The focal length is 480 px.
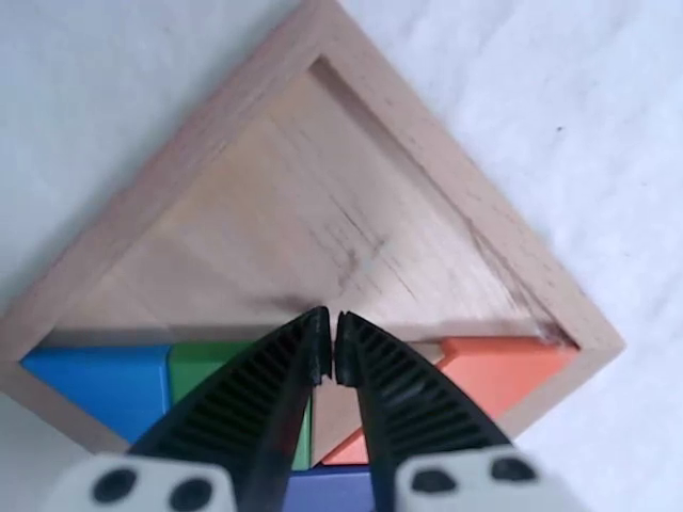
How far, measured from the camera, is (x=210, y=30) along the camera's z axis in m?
0.10

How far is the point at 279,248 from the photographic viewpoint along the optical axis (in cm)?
11.5

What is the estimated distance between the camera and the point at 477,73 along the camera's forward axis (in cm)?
11.0

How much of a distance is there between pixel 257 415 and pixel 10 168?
0.08 meters

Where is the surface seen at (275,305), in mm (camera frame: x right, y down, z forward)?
(-19, 12, 119)

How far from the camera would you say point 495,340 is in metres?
0.12

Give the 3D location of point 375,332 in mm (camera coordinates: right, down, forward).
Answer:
(5, 18, 111)

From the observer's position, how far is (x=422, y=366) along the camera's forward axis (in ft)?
0.33

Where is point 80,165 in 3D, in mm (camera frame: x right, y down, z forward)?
(-60, -20, 107)

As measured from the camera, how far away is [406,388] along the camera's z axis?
0.309 ft

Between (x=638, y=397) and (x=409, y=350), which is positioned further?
(x=638, y=397)

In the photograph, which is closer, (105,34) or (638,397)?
(105,34)

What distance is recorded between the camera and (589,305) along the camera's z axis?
122 mm

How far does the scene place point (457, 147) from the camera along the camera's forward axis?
0.355 ft

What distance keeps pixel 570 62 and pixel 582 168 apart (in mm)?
25

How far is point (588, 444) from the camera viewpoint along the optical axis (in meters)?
0.15

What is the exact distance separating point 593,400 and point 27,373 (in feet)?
0.49

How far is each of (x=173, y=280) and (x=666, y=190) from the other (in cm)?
12.5

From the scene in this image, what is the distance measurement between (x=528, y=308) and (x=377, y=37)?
0.08 meters

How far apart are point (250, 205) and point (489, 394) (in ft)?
0.25
